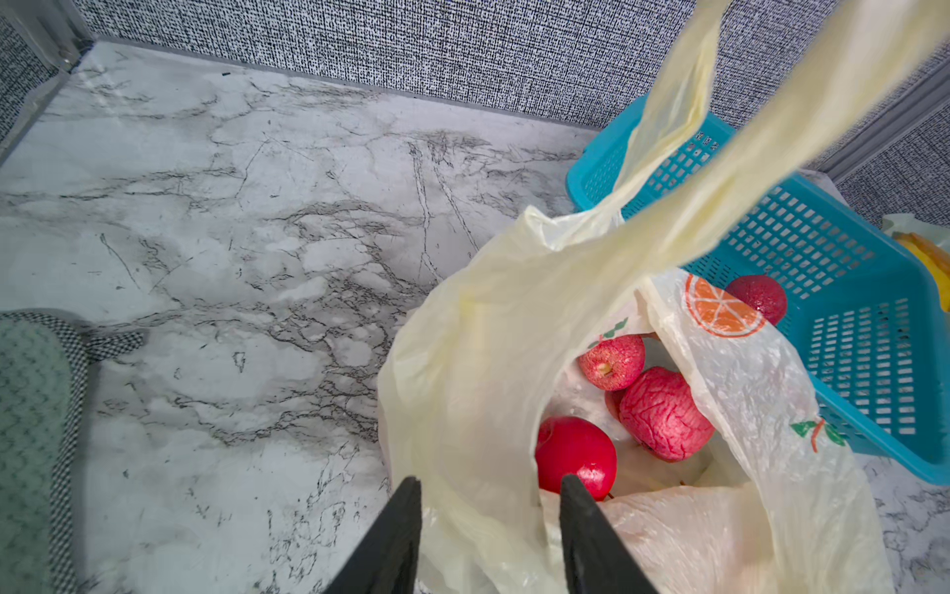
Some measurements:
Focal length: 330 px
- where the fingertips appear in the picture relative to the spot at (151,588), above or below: Above.
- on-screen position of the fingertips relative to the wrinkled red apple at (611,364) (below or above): Below.
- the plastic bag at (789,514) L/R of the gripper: Right.
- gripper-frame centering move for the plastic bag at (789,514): Right: 176 mm, down: 101 mm.
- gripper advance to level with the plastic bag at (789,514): 57 mm.
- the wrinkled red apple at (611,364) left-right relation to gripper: Right.
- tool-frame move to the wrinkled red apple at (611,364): Right: 99 mm, down: 71 mm, forward: 152 mm.
